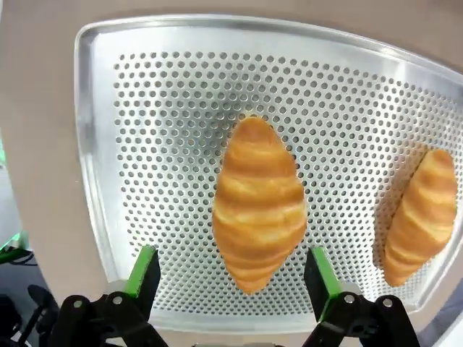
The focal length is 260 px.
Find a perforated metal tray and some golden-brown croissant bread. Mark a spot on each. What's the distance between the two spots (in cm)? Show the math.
Perforated metal tray: at (356, 105), depth: about 17.6 cm
Golden-brown croissant bread: at (259, 213), depth: about 16.3 cm
Difference across the image: about 10.8 cm
Depth difference = 17.6 - 16.3 = 1.3 cm
Straight-line distance = sqrt(difference across the image^2 + depth difference^2) = sqrt(10.8^2 + 1.3^2) = 10.9 cm
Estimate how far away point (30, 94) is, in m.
0.170
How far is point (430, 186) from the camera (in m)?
0.171
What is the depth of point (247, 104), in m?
0.178
